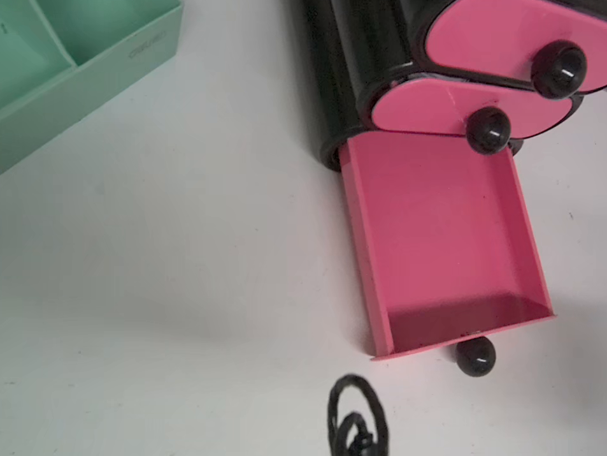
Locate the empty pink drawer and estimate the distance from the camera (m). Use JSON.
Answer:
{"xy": [440, 240], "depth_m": 0.350}

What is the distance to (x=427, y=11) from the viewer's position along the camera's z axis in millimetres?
209

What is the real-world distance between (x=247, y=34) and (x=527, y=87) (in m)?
0.219

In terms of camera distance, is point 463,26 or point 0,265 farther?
point 0,265

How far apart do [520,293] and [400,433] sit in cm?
16.4

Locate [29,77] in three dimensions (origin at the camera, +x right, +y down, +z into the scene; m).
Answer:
(-0.146, -0.075, 0.264)

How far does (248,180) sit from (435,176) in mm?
163

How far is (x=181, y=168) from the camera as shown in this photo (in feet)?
0.997

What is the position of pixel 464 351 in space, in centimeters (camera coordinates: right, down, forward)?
(12.2, 8.7, 30.3)

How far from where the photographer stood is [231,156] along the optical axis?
32.1 cm

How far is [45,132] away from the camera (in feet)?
0.890

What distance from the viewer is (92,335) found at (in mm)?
250

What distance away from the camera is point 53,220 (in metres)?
0.265

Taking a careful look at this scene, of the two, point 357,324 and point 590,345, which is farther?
point 590,345

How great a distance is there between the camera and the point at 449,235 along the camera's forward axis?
0.356m

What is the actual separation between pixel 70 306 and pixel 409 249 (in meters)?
0.228

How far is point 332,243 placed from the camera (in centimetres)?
32.5

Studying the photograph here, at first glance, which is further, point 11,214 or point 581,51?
point 11,214
